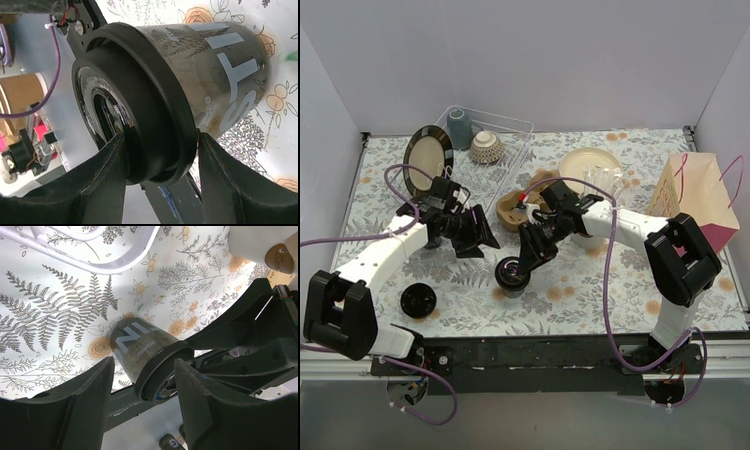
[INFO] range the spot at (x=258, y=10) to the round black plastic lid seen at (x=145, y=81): 102 mm
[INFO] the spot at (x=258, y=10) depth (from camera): 173 mm
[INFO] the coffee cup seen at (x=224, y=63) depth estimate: 145 mm
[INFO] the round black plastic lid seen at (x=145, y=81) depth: 121 mm
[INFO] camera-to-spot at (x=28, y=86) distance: 656 mm
